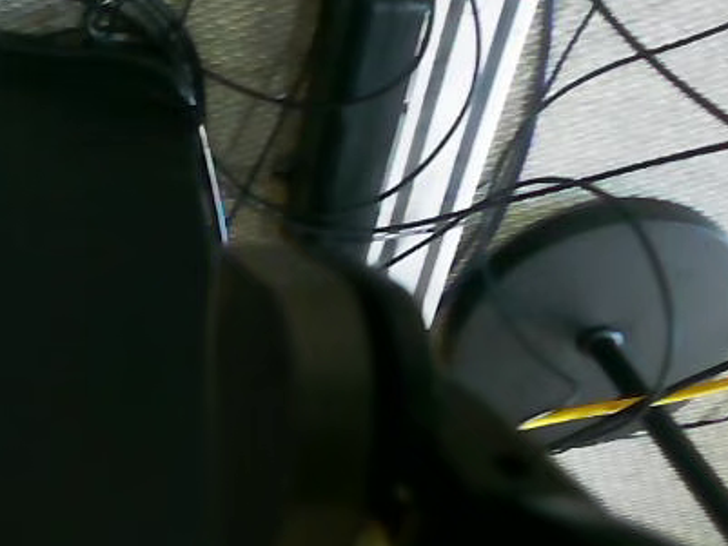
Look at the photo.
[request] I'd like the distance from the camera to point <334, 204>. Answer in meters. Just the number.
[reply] 0.670
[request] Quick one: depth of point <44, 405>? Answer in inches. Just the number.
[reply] 13.5
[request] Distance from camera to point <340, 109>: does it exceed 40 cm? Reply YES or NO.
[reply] YES.
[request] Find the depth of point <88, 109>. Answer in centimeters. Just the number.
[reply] 55.3
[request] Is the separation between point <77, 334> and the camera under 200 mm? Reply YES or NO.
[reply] NO.
